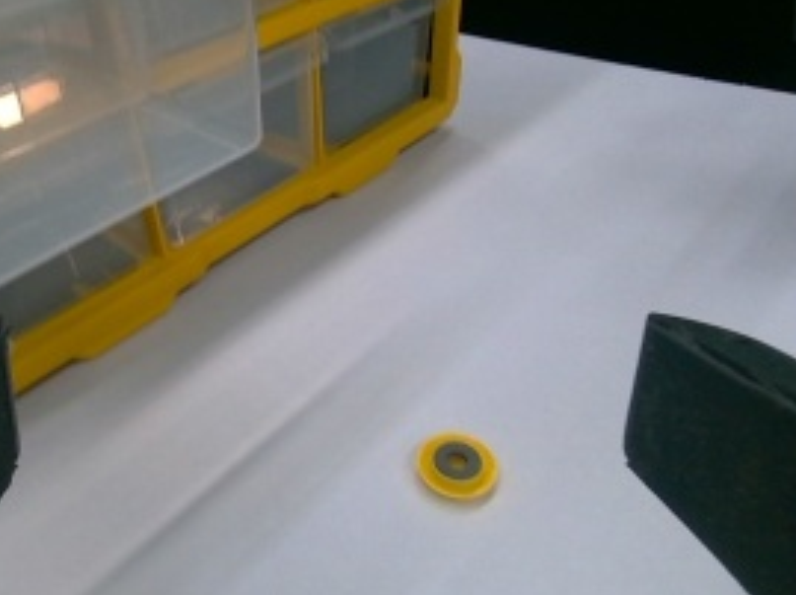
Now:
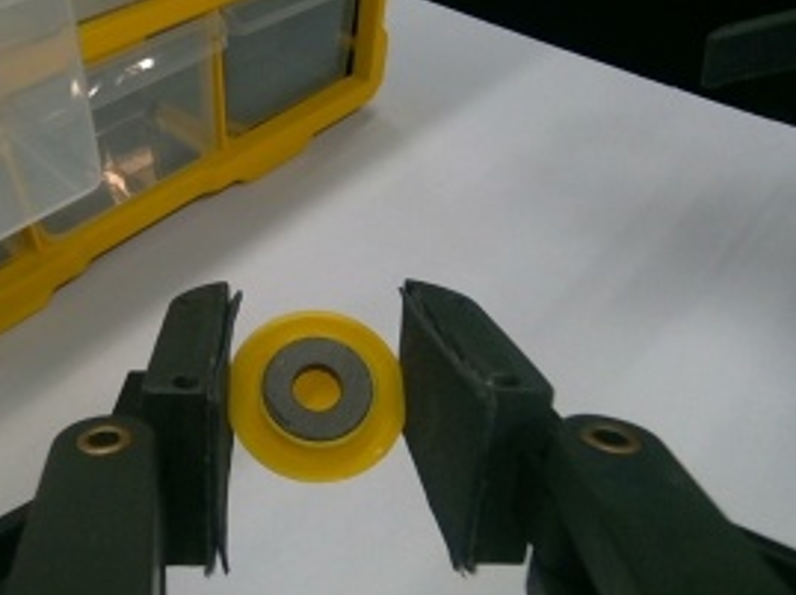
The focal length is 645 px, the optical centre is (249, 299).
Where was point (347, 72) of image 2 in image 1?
[424, 94]
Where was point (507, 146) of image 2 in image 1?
[586, 148]
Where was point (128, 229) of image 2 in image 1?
[239, 238]
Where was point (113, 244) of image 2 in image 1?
[226, 252]
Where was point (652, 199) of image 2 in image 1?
[743, 181]
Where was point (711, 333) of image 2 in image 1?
out of view
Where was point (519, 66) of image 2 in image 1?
[584, 81]
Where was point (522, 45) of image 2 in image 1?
[583, 64]
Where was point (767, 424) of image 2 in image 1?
out of view
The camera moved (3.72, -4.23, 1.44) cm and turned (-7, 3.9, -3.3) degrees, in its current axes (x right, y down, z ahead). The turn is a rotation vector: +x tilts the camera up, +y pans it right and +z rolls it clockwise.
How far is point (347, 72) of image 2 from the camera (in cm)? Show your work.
Match in image 1: (424, 94)
Lens distortion: small
With the camera's turn undone = (424, 94) rotated by (7, -3.9, 3.3) degrees = (399, 17)
Disparity in y = 17 - 72 = -55 px
Pixels from centre = 17 - 299 = -282 px
Depth = (focal length × move down - pixels from centre × move ahead) / disparity = (645 × (-4.23) - (-282) × 1.44) / (-55) = (-2728.35 - (-406.08)) / (-55) = -2322.27 / (-55) = 42.2 cm
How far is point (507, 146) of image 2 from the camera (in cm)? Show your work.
Match in image 1: (586, 148)
Lens distortion: small
With the camera's turn undone = (586, 148) rotated by (7, -3.9, 3.3) degrees = (553, 87)
Disparity in y = 87 - 146 = -59 px
Pixels from centre = 87 - 299 = -212 px
Depth = (focal length × move down - pixels from centre × move ahead) / disparity = (645 × (-4.23) - (-212) × 1.44) / (-59) = (-2728.35 - (-305.28)) / (-59) = -2423.07 / (-59) = 41.1 cm
